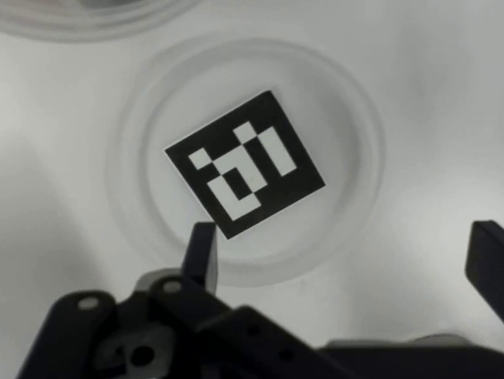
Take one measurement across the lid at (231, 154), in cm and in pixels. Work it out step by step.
Physical span: about 12.7 cm
Edges: (121, 118), (373, 202)
Span in pixels = sqrt((373 - 121)^2 + (202 - 118)^2) = 266 px
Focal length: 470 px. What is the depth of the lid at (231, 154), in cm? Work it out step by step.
Distance = focal length * physical span / span in pixels = 470 * 12.7 / 266 = 22.4 cm
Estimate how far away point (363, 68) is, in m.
0.21
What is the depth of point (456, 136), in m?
0.22
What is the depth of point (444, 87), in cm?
21.3
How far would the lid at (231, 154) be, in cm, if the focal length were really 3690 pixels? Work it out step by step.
Distance = focal length * physical span / span in pixels = 3690 * 12.7 / 266 = 176.2 cm
